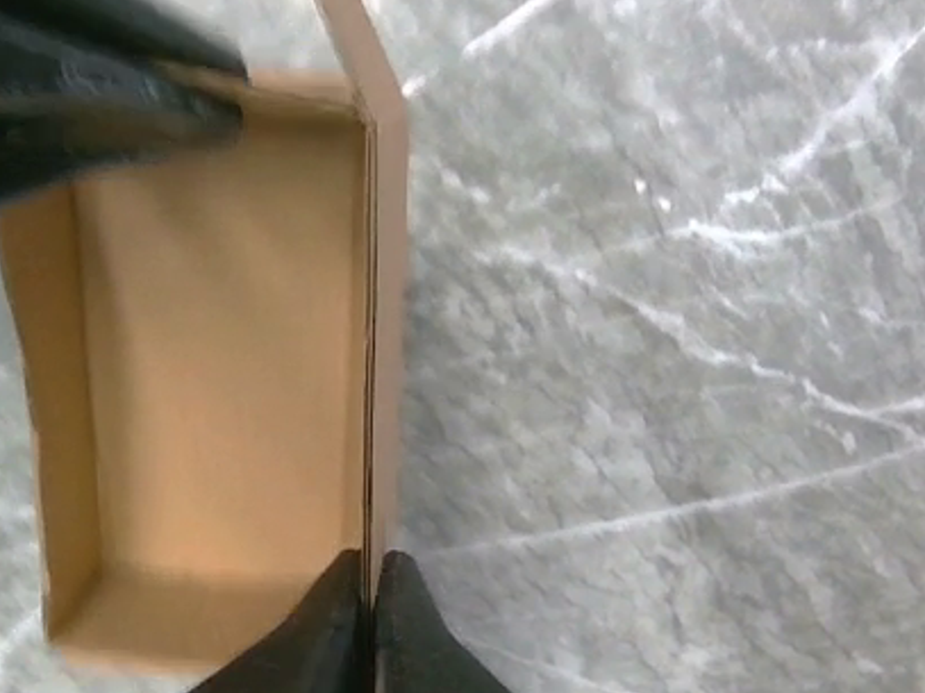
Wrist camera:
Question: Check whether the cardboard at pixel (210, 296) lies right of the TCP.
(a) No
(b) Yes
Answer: (a) No

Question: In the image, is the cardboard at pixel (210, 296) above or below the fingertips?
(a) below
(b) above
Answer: (b) above

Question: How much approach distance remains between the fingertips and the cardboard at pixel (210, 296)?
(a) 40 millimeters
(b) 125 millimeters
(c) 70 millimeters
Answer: (b) 125 millimeters

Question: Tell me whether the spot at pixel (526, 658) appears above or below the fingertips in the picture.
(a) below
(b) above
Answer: (a) below

